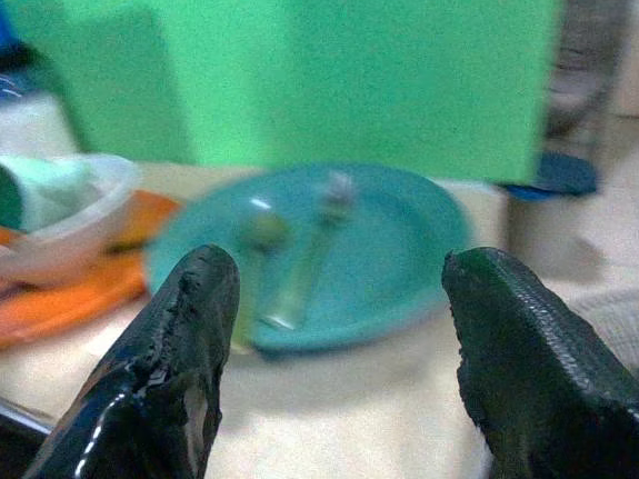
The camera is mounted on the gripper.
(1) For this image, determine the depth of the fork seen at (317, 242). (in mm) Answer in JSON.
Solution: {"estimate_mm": 345}
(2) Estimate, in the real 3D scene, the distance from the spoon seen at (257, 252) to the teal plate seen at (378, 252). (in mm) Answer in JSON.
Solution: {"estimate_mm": 90}
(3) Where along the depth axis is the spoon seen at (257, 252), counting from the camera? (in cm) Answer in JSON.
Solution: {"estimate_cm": 33.7}
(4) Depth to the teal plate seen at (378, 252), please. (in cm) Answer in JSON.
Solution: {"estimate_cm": 32.5}
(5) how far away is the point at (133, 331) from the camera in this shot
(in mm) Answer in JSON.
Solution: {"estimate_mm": 68}
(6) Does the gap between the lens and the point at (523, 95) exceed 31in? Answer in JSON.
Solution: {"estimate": false}
